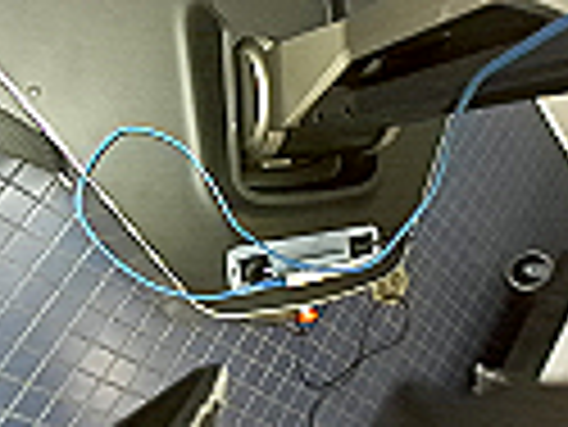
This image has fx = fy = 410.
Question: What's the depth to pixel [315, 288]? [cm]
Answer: It's about 48.5 centimetres away.

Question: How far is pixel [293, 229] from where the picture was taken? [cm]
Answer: Looks like 47.6 centimetres.

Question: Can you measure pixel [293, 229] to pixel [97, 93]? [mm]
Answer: ~248 millimetres

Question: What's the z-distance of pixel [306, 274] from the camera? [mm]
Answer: That's 452 millimetres.

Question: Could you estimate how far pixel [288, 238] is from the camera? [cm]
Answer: I'd say 47.3 centimetres.

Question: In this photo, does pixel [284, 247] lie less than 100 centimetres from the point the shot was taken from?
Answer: Yes

